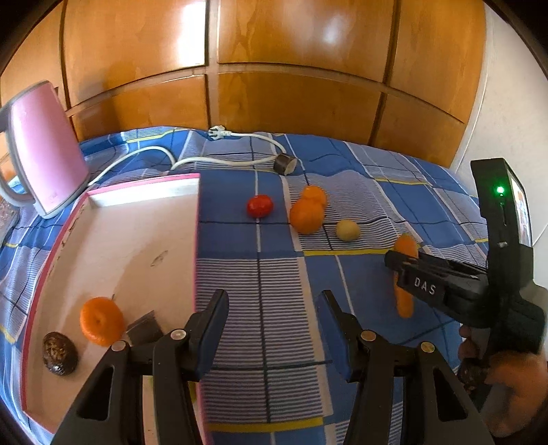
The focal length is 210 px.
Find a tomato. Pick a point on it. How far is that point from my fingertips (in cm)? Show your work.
Where the fingertips would meet: at (271, 293), depth: about 13.1 cm
Tomato: at (259, 206), depth: about 23.2 cm
Ahead = object depth - fingertip depth = 23.2 - 13.1 = 10.1 cm
Right of the fingertips: about -1.4 cm
Down from the fingertips: about -7.1 cm
Total distance = sqrt(ahead^2 + right^2 + down^2) = sqrt(10.1^2 + (-1.4)^2 + (-7.1)^2) = 12.4 cm
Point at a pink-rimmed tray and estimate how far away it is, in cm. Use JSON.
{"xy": [124, 244], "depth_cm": 19.3}
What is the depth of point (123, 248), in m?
0.190
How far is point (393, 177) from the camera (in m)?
0.346
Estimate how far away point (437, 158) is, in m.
0.481
